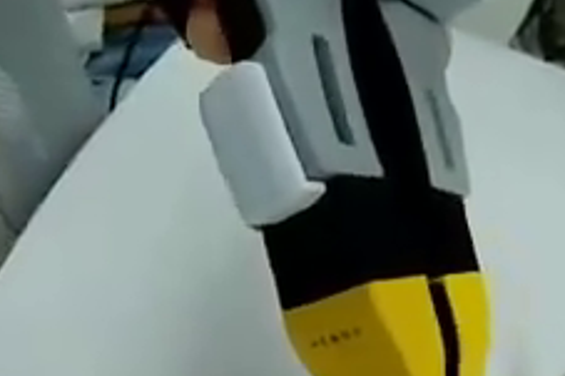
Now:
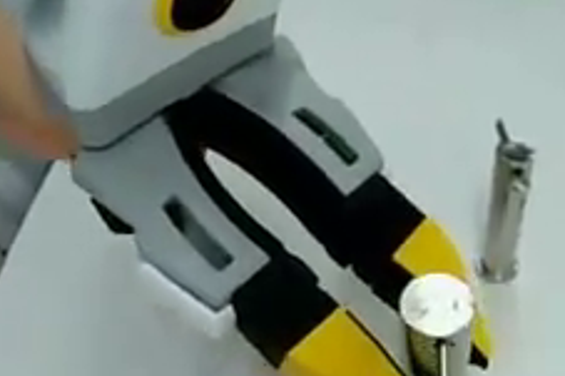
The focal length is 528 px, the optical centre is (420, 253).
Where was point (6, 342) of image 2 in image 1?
[8, 354]
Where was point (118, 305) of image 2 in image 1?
[148, 360]
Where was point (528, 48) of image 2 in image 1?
out of view
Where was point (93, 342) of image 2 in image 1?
out of view
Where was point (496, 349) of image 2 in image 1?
out of view
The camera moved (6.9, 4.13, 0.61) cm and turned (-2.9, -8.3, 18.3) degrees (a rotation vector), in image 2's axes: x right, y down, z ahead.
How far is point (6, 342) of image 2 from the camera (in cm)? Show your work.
Match in image 1: (8, 354)
Lens distortion: too large to triangulate
Estimated depth: about 19.3 cm
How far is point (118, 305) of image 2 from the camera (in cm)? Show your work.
Match in image 1: (148, 360)
Lens distortion: too large to triangulate
Estimated depth: about 20.9 cm
